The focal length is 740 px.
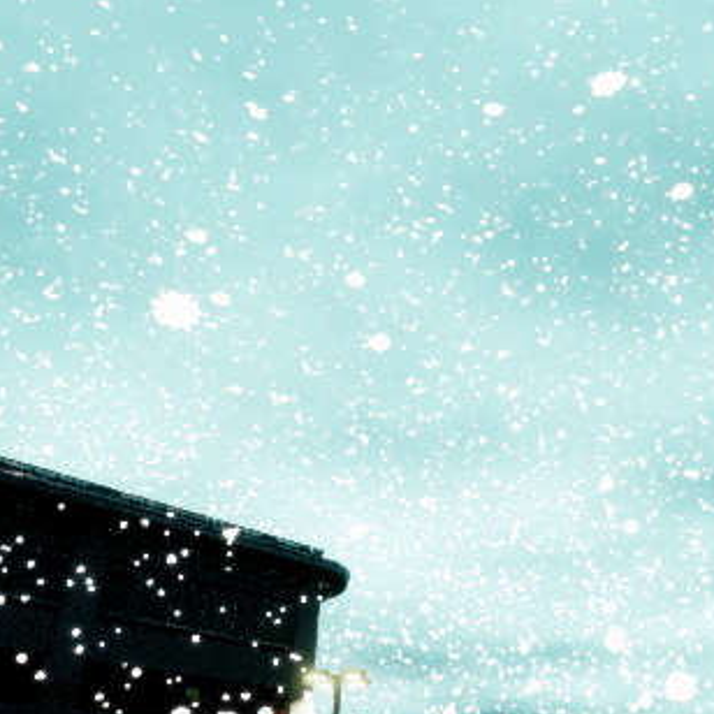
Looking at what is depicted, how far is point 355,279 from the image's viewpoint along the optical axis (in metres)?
6.74

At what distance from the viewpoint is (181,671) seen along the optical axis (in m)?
24.2

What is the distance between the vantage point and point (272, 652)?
26.3 m

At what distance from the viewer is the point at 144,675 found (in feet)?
77.1

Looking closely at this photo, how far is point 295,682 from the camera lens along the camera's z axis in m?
26.0

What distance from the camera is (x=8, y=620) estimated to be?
22.3 meters
